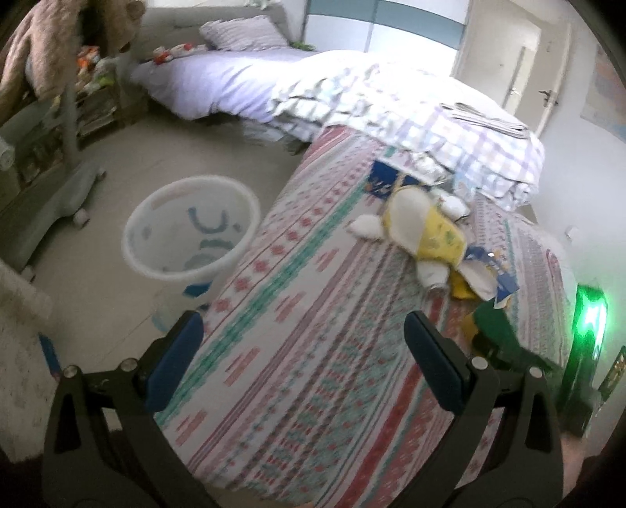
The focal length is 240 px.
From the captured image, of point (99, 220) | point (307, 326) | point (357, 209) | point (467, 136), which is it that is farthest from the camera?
point (99, 220)

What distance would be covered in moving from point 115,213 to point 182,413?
789 mm

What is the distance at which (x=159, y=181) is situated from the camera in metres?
0.77

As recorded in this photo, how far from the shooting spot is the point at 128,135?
1.02m

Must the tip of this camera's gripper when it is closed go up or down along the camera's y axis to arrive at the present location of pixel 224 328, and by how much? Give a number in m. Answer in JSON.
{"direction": "down", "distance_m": 0.037}

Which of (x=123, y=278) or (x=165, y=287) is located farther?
(x=123, y=278)

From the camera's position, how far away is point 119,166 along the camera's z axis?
81.6cm

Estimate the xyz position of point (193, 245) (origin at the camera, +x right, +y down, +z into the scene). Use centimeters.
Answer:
(-19.9, 0.0, 40.7)

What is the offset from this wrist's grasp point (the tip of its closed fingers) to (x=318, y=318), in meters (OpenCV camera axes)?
(0.014, 0.031, 0.081)

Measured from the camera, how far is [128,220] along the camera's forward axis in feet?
0.85

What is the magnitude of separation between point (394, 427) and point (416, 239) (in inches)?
7.32

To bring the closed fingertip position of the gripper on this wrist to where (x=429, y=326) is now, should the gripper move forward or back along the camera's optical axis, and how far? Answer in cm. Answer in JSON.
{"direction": "back", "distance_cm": 4.3}

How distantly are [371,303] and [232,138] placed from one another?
105.8 centimetres

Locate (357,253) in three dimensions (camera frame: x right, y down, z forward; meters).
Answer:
(0.061, 0.009, 0.269)

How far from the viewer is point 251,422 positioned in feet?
0.47

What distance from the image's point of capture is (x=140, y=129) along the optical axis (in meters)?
1.06

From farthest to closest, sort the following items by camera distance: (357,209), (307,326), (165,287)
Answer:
1. (357,209)
2. (165,287)
3. (307,326)

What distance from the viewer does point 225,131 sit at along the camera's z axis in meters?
1.08

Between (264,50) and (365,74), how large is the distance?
1.25m

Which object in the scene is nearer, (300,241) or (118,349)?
(300,241)

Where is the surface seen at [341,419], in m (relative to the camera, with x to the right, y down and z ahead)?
(0.030, 0.139, 0.153)

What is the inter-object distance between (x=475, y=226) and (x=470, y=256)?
152 mm

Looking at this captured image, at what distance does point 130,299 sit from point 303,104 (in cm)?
64.2

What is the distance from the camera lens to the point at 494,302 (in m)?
0.21

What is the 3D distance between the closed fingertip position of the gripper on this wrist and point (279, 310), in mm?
86

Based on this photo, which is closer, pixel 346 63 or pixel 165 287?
pixel 165 287

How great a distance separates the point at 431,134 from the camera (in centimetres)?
39.3
